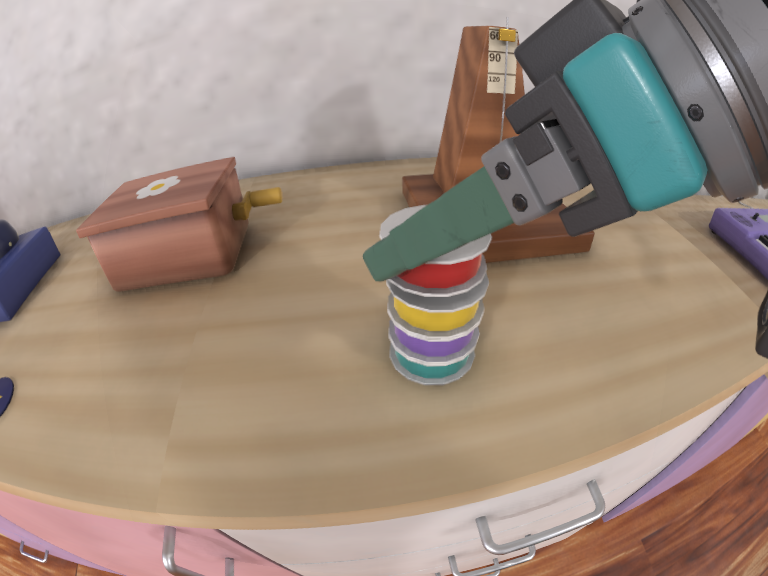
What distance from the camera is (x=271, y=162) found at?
1.754ft

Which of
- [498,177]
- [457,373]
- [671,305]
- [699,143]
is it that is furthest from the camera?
[671,305]

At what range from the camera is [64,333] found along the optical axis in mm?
271

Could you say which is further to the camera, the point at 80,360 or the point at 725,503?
the point at 725,503

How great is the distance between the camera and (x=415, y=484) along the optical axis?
0.176 metres

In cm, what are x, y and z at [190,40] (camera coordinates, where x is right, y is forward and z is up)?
(-27.9, 38.9, 35.6)

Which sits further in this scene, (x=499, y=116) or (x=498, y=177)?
(x=499, y=116)

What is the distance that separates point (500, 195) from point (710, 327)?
0.316 meters

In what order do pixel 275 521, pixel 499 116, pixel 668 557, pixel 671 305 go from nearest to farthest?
pixel 275 521, pixel 671 305, pixel 499 116, pixel 668 557

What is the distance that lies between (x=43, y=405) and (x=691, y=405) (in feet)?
1.677

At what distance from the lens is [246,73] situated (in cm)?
44.1

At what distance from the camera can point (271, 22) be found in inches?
15.75

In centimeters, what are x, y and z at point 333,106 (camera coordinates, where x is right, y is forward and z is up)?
(-7.5, 49.6, 27.1)

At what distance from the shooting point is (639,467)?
0.321 m

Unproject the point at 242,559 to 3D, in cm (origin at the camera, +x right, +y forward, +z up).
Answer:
(-15.6, 30.5, -30.0)

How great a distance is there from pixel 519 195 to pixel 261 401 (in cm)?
20.1

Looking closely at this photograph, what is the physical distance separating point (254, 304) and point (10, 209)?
69.5 cm

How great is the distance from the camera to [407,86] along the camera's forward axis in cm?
49.1

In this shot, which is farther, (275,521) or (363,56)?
(363,56)

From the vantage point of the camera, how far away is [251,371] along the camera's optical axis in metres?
0.241

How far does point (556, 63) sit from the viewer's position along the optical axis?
0.086 m

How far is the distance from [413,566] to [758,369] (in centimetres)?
51.1
